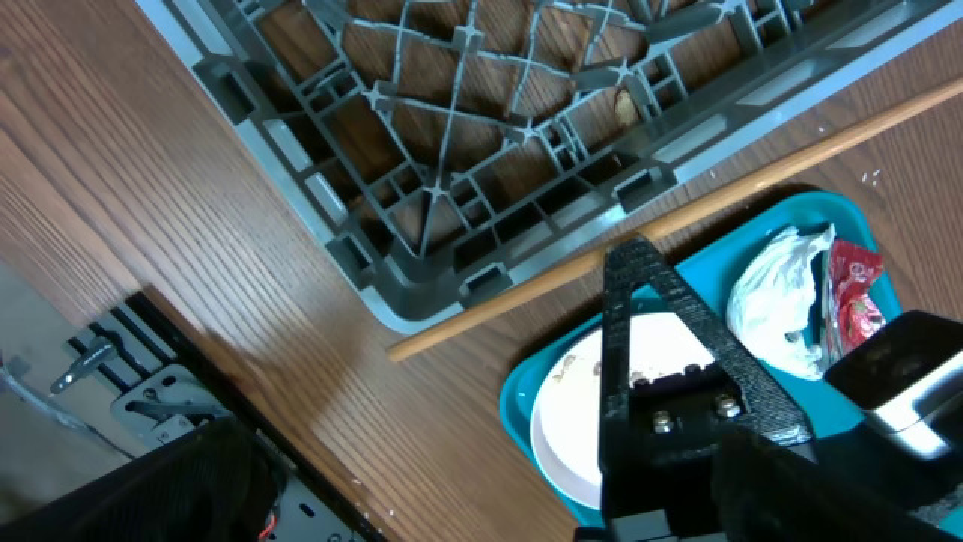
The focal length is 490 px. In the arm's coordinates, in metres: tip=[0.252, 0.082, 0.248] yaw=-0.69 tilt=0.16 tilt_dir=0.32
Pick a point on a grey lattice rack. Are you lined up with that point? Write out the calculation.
Grey lattice rack: pixel (419, 279)
Where the gripper would land: (451, 205)
Offset right in the image ≈ -0.021 m
Offset up in the image ≈ -0.039 m
Image right, in the arm's axes = (cos(yaw), sin(yaw)) = (cos(-0.69), sin(-0.69)) = (0.771, -0.637)
Image up, in the arm's axes = (-sin(yaw), cos(yaw)) = (0.637, 0.771)
Move = offset right × image right + offset up × image up = -0.021 × (0.771, -0.637) + (-0.039) × (0.637, 0.771) = (-0.041, -0.017) m
New position = tip + move = (0.252, 0.082) + (-0.041, -0.017) = (0.211, 0.065) m
Distance to move = √((-0.041)² + (-0.017)²) = 0.044 m
Lined up (within 0.02 m)? 0.044 ≥ 0.02, so no
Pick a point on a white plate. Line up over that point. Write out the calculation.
White plate: pixel (667, 347)
Where the gripper would land: (451, 205)
Offset right in the image ≈ 0.166 m
Offset up in the image ≈ -0.110 m
Image right, in the arm's axes = (cos(yaw), sin(yaw)) = (cos(-0.69), sin(-0.69)) = (0.771, -0.637)
Image up, in the arm's axes = (-sin(yaw), cos(yaw)) = (0.637, 0.771)
Move = offset right × image right + offset up × image up = 0.166 × (0.771, -0.637) + (-0.110) × (0.637, 0.771) = (0.058, -0.191) m
New position = tip + move = (0.252, 0.082) + (0.058, -0.191) = (0.310, -0.109) m
Distance to move = √(0.058² + (-0.191)²) = 0.200 m
Lined up already (within 0.02 m)? 0.200 ≥ 0.02, so no
